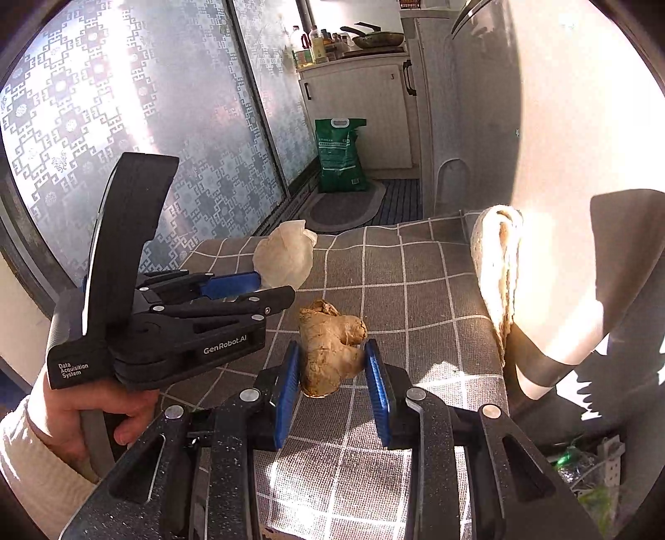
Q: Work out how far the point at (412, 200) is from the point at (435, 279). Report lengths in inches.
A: 42.7 inches.
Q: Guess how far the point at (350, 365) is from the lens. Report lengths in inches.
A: 4.4 inches.
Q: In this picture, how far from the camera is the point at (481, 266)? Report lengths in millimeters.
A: 150 millimeters.
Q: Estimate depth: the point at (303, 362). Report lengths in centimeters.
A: 11.0 centimeters.
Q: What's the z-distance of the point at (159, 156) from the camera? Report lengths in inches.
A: 3.0 inches.
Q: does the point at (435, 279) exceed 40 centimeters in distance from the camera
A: No.
